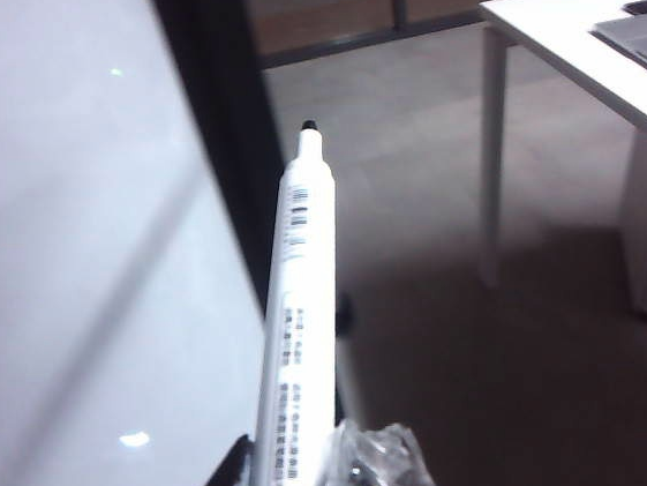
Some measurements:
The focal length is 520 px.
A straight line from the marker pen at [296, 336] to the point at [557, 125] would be 236.7 centimetres long.
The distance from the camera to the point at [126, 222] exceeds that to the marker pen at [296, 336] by 16.2 centimetres.
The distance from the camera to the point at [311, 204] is 12.7 centimetres.
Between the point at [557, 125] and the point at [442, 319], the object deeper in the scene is the point at [557, 125].
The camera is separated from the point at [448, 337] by 142.8 centimetres.
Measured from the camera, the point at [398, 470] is 9.0 centimetres away.
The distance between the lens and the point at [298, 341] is 10.5 centimetres.
